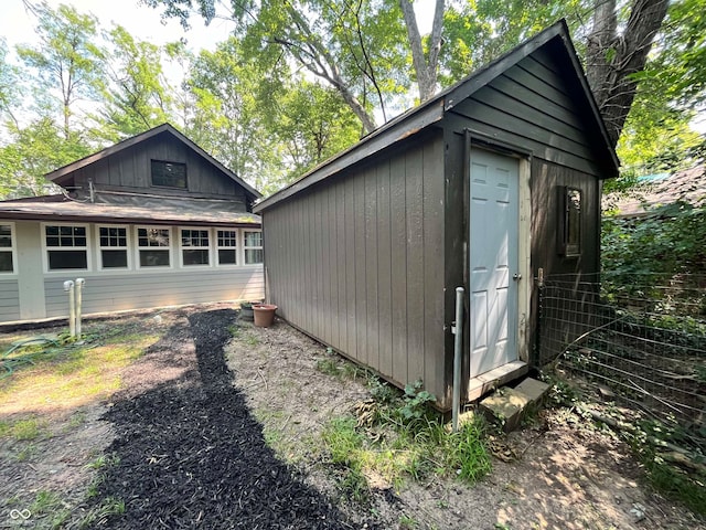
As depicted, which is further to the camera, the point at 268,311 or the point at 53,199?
the point at 53,199

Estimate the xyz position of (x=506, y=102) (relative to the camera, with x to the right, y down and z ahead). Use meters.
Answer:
(1.46, -1.55, 2.66)

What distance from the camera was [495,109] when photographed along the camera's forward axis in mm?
2561

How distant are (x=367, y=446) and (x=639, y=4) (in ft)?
23.1

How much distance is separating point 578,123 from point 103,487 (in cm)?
579

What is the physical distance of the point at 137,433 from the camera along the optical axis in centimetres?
242

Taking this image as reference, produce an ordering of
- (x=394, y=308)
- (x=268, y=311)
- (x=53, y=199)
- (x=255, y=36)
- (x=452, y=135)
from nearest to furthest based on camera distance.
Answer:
(x=452, y=135), (x=394, y=308), (x=268, y=311), (x=53, y=199), (x=255, y=36)

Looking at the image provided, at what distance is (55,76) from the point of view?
51.3 ft

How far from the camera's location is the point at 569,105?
3377 millimetres

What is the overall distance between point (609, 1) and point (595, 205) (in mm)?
3722

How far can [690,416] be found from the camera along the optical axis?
7.93ft

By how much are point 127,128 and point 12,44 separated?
662 centimetres

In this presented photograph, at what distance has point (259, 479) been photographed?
190 centimetres

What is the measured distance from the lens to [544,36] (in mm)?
2711

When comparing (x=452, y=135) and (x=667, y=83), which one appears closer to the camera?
(x=452, y=135)

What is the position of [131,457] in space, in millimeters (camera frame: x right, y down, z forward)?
(-1671, 1454, 2113)

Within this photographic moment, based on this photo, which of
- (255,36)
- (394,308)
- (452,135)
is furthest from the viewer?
(255,36)

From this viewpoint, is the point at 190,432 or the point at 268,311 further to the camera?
the point at 268,311

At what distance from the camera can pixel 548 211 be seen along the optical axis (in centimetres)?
316

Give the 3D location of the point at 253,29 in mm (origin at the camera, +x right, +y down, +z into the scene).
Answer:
(-3204, -7558, 8977)

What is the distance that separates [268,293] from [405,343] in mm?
5043

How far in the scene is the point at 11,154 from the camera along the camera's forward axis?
1534 centimetres

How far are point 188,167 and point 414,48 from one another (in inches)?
311
